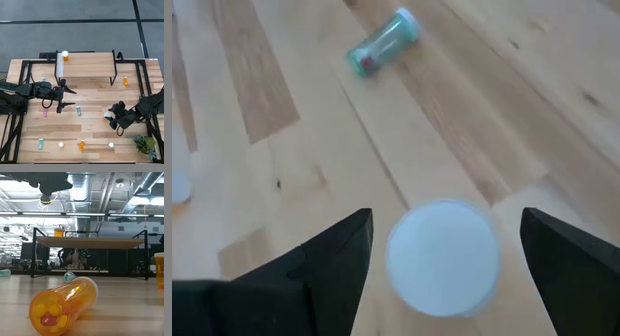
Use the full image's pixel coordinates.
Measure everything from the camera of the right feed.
How wide is the big white lid at (443, 256) from the gripper's point of view, in inches? No need to be exact. Spell it out.

two inches

